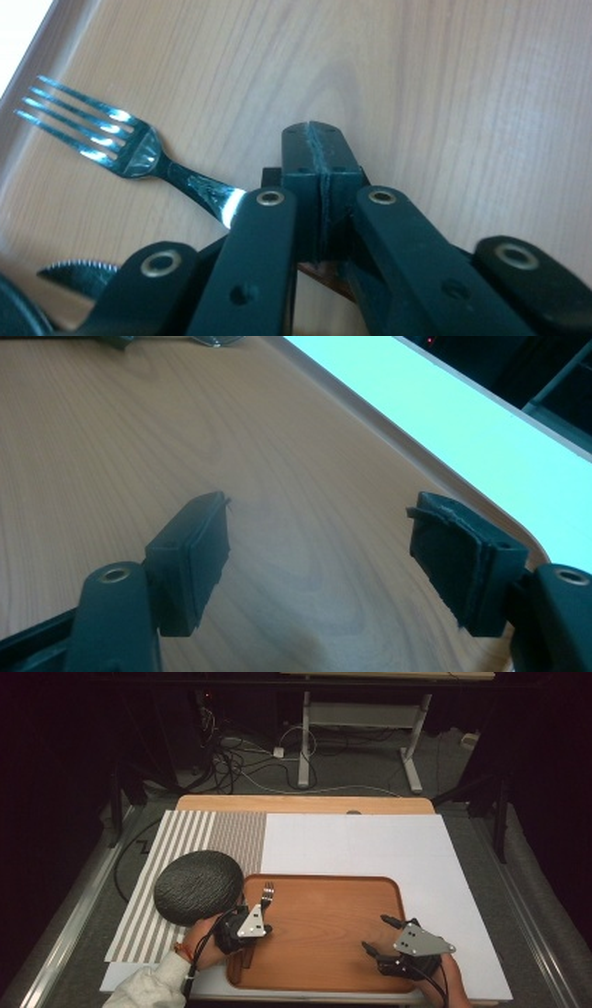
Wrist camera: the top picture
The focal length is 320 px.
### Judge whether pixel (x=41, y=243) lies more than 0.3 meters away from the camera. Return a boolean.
False

